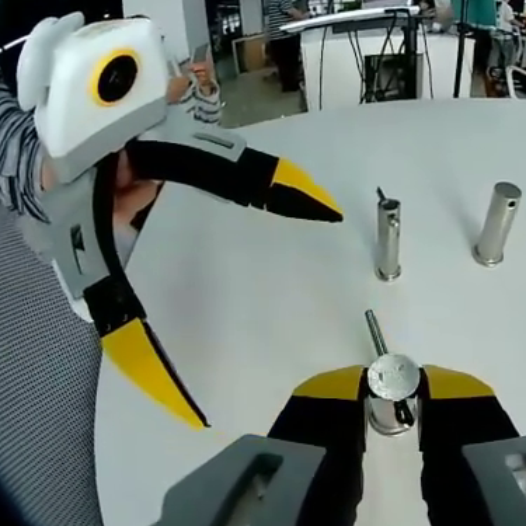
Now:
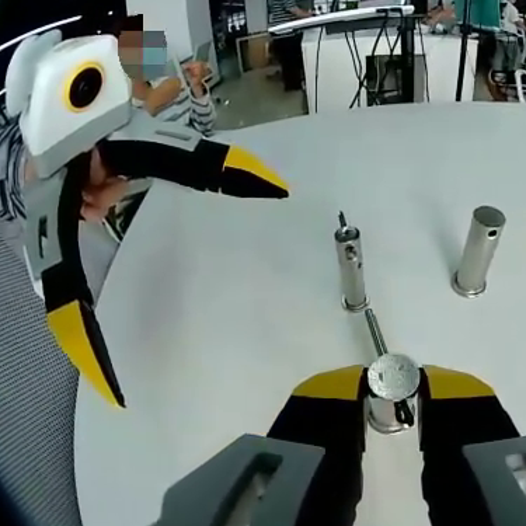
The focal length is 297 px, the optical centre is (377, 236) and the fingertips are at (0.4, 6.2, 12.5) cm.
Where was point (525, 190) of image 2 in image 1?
out of view
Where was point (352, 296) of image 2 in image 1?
[388, 264]
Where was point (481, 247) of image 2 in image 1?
[501, 217]
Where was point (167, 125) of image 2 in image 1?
[207, 127]
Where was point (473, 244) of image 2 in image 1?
[494, 214]
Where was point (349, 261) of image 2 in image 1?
[391, 228]
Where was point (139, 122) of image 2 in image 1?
[175, 122]
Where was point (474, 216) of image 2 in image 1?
[495, 190]
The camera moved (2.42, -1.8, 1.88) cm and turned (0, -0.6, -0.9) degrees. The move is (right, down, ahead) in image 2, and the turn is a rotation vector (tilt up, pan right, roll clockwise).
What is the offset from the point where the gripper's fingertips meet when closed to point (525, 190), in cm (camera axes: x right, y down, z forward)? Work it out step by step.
Same point in image 1: out of view, so can't triangulate
Depth ~ 29.3 cm
Right of the camera ~ 16.1 cm
Down from the camera ~ -5.1 cm
From the fingertips = (right, down, depth) - fingertips = (16.1, -5.1, 29.3) - (0.4, 6.2, 12.5) = (15.7, -11.3, 16.8) cm
Between the fingers? no
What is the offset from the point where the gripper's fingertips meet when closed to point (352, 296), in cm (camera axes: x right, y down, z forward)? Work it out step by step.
Same point in image 1: (388, 264)
Lens distortion: small
Corrected for the turn = (388, 264) rotated by (0, 0.6, 0.9) degrees = (391, 264)
Parallax in x = 391 - 352 = 39 px
Pixels from centre = 391 - 377 = 14 px
Depth = (focal length * move right - pixels from centre * move ahead) / parallax = (297 * 2.42 - 14 * 1.88) / 39 = (718.74 - 26.32) / 39 = 692.42 / 39 = 17.8 cm
Right of the camera = (x - centre x) * depth / focal length = (352 - 377) * 17.8 / 297 = -1.5 cm
Down from the camera = (y - centre y) * depth / focal length = (296 - 236) * 17.8 / 297 = 3.6 cm
From the fingertips = (right, down, depth) - fingertips = (-1.5, 3.6, 17.8) - (0.4, 6.2, 12.5) = (-1.9, -2.6, 5.3) cm
Between the fingers? no
